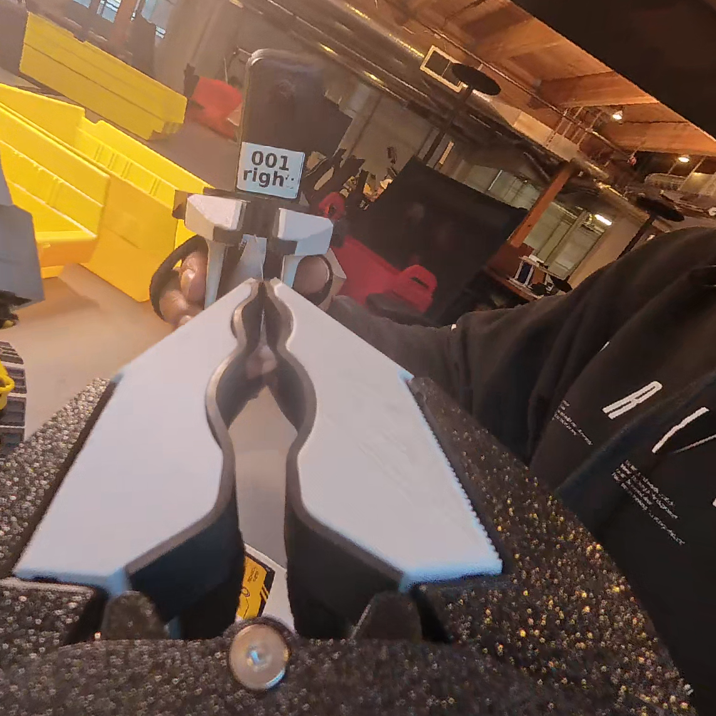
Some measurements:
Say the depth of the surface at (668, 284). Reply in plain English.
The range from the camera to the surface at (668, 284) is 37.1 centimeters.
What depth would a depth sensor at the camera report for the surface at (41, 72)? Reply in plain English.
Seen from the camera, the surface at (41, 72) lies at a depth of 83.2 centimeters.
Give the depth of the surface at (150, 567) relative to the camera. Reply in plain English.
The surface at (150, 567) appears at a camera distance of 6.2 centimeters.
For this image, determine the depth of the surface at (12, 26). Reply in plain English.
The camera sees the surface at (12, 26) at a depth of 78.9 centimeters.
